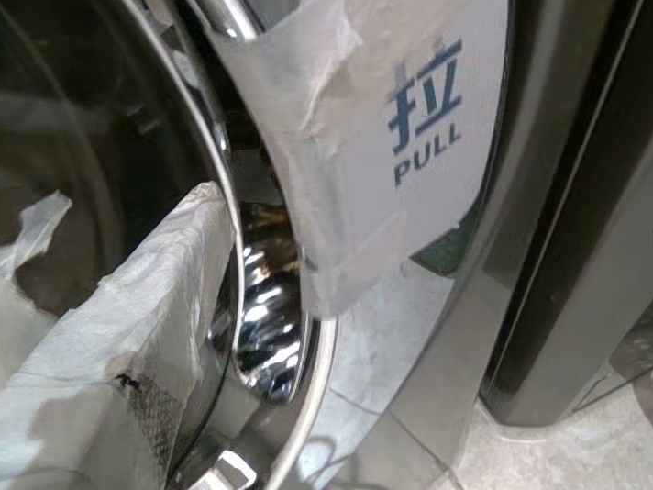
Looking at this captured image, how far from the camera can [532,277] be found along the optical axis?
0.377 m

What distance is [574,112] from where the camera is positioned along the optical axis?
0.823ft

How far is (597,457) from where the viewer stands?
0.624m

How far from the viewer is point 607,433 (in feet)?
2.088

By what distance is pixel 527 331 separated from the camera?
434 millimetres

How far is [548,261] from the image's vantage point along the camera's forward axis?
0.355 meters

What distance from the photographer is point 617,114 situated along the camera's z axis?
9.94 inches
